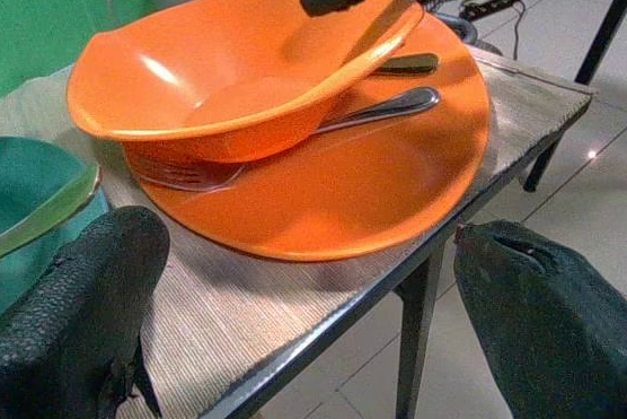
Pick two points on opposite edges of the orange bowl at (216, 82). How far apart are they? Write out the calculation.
Actual span ~ 15.7 cm
Edges: (86, 130), (420, 7)
Span in pixels = sqrt((420 - 86)**2 + (130 - 7)**2) = 356 px
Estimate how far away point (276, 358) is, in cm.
18.4
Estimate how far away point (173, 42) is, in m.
0.30
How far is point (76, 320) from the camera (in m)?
0.06
